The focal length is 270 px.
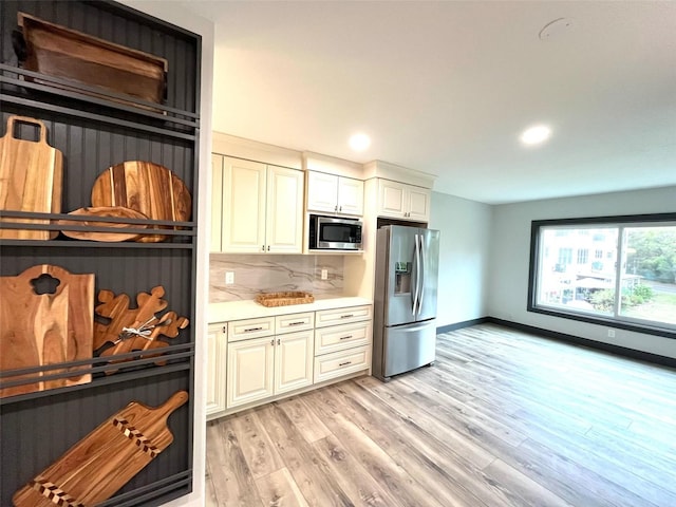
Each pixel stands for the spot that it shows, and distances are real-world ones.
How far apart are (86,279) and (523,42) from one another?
2.19 meters

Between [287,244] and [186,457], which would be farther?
[287,244]

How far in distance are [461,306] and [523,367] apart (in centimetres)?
161

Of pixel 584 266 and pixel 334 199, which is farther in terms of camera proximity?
pixel 584 266

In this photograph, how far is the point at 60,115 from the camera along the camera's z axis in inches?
40.6

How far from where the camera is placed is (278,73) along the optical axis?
5.24 ft

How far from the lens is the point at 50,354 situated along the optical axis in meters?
1.00

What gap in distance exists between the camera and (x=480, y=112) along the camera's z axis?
6.37 feet

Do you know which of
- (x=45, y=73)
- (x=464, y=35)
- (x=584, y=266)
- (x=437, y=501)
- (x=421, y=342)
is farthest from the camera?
(x=584, y=266)

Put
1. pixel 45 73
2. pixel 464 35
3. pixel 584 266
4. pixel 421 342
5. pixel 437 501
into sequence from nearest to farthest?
pixel 45 73 < pixel 464 35 < pixel 437 501 < pixel 421 342 < pixel 584 266

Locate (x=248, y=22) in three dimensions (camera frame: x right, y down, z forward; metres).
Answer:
(-0.42, -1.08, 1.26)

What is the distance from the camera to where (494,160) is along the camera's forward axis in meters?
2.92

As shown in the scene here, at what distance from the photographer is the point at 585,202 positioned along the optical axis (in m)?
4.40

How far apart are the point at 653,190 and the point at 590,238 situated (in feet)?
3.12

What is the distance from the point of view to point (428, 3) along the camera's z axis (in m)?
1.10

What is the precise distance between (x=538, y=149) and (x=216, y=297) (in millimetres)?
3470

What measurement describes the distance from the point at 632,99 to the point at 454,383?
2.84 m

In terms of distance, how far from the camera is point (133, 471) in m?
1.18

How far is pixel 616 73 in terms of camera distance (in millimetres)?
1462

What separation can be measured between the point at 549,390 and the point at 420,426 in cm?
175

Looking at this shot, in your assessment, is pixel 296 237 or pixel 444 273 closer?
pixel 296 237

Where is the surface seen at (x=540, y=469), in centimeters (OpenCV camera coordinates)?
(141, 150, 188)

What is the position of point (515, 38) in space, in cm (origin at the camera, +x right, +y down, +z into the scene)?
(83, -100, 125)
